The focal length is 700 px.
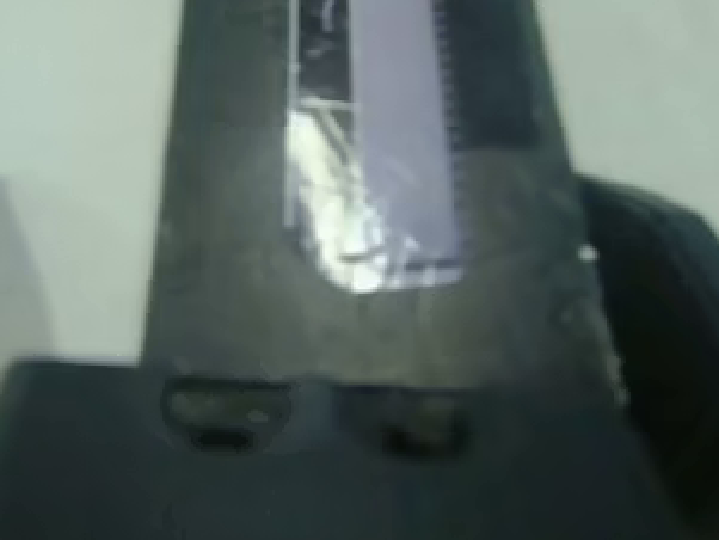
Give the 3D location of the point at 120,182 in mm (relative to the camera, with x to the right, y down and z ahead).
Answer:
(-41, -15, 118)

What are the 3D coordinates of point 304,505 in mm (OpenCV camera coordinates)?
(-4, 16, 50)

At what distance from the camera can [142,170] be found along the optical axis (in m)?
0.119

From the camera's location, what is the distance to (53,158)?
0.385ft

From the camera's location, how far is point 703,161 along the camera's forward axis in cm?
13.7

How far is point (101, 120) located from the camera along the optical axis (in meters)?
0.122

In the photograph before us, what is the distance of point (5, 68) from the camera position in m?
0.124

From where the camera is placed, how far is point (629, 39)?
5.83 inches

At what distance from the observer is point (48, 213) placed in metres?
0.113

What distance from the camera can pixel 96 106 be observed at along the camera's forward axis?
0.404 feet

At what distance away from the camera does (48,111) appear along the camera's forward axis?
12.1 centimetres

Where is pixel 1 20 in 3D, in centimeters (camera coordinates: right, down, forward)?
(-7.0, -4.9, 12.9)

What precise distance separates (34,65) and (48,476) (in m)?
0.101
